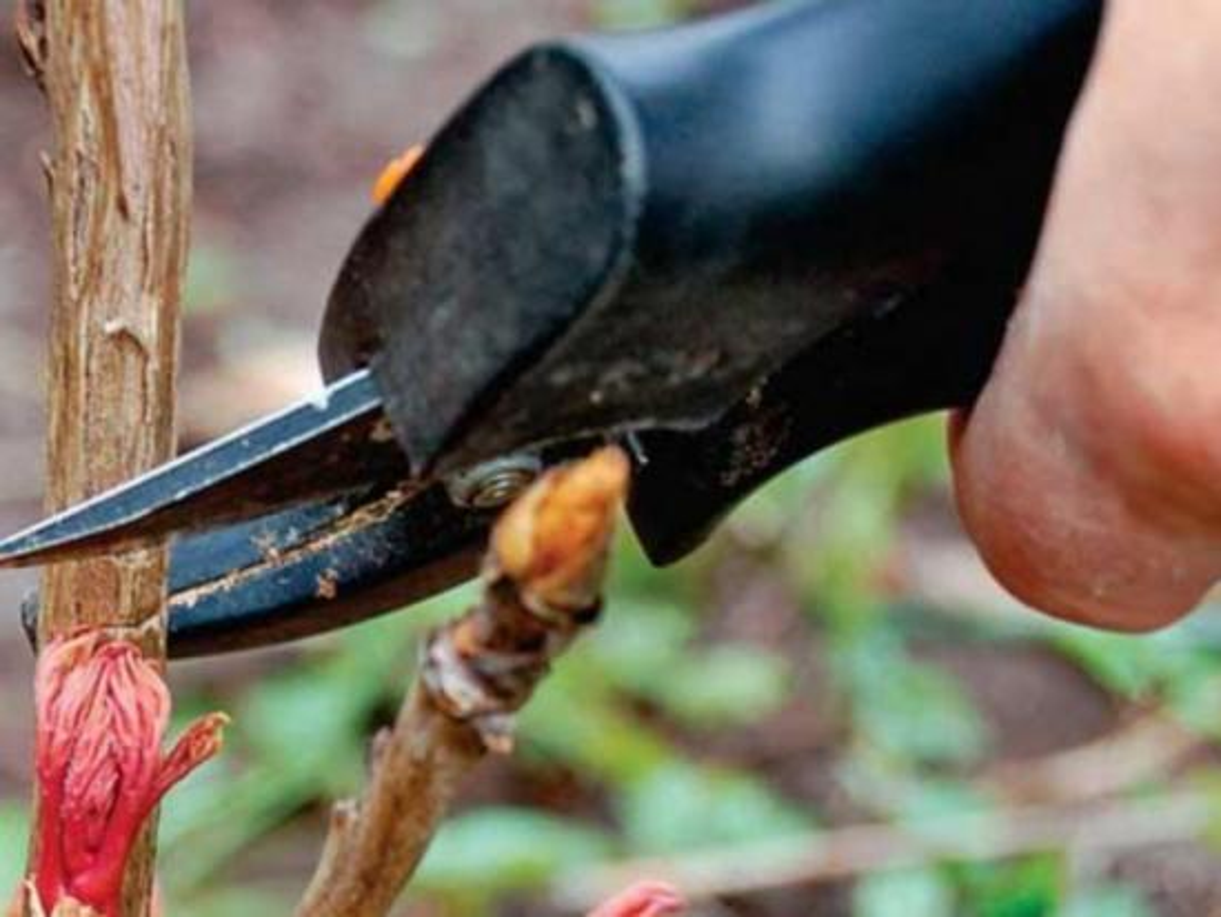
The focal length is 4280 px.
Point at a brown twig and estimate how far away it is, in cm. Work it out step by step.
Pixel: (471, 684)
Edge pixels: (329, 915), (618, 454)
Apparent span = sqrt((618 - 329)**2 + (915 - 454)**2) = 544 px
True span ~ 4.5 cm
Distance = focal length * true span / apparent span = 4280 * 4.5 / 544 = 35.4 cm
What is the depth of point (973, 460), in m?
0.44
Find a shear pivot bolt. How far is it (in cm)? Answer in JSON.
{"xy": [493, 480], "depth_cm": 40.9}
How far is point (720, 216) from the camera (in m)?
0.38
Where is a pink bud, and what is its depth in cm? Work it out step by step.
Pixel: (103, 764)
Edge pixels: (83, 902), (120, 640)
Apparent span = sqrt((120 - 83)**2 + (902 - 640)**2) = 265 px
True span ~ 2.4 cm
Distance = focal length * true span / apparent span = 4280 * 2.4 / 265 = 38.8 cm
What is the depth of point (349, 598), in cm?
43.0
